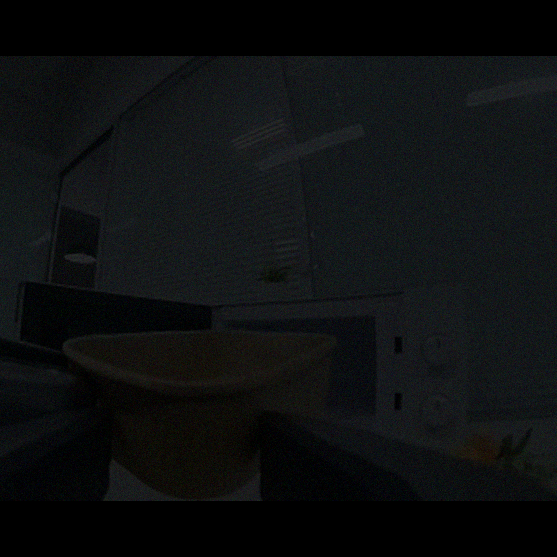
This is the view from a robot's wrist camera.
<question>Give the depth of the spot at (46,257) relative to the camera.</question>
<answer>5.4 feet</answer>
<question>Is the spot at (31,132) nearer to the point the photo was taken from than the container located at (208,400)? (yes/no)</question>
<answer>no</answer>
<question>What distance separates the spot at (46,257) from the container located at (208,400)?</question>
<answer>7.6 feet</answer>
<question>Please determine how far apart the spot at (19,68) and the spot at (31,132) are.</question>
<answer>2.4 feet</answer>
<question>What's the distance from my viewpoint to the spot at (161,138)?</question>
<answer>4.1 feet</answer>
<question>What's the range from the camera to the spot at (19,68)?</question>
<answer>4.9 feet</answer>
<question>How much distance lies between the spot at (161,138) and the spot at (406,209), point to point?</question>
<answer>3.7 feet</answer>
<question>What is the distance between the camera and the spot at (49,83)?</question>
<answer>5.8 feet</answer>
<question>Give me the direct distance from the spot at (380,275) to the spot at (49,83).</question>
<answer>10.1 feet</answer>
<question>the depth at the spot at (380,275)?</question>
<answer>2.4 feet</answer>
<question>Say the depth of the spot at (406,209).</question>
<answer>2.4 feet</answer>
